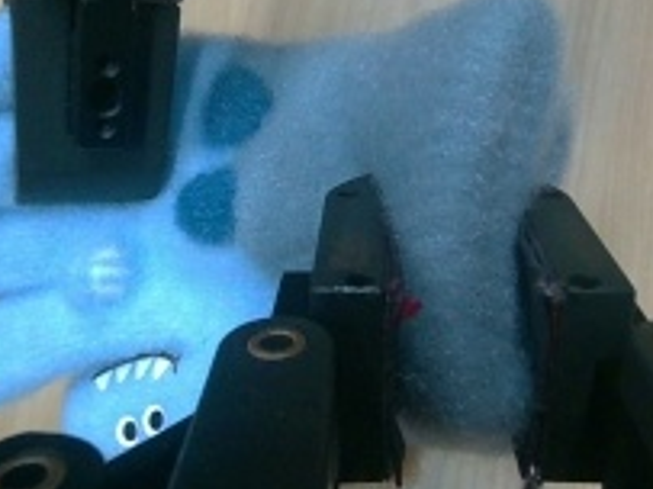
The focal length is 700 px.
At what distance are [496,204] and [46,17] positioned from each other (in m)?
0.07

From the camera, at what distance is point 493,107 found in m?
0.09

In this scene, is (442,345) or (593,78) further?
(593,78)

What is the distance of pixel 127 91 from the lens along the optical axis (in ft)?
0.32

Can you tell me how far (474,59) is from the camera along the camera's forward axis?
86mm

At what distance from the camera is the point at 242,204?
4.03 inches

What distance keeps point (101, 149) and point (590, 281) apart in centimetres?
6.9

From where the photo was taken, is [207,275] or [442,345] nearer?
[442,345]

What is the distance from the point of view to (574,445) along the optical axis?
7.6 cm

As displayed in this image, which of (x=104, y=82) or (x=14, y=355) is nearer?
(x=104, y=82)

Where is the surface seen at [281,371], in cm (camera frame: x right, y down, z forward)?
(-0.4, 1.1, 6.3)

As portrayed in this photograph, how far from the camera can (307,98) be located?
103mm

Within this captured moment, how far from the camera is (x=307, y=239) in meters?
0.10

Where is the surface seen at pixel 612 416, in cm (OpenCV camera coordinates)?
(3.1, 1.8, 7.3)

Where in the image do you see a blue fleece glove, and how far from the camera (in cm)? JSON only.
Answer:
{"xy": [403, 172], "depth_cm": 8.8}

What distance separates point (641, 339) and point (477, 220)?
2.3cm

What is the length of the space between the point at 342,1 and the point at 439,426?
23.0cm

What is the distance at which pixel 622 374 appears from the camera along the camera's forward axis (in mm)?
70
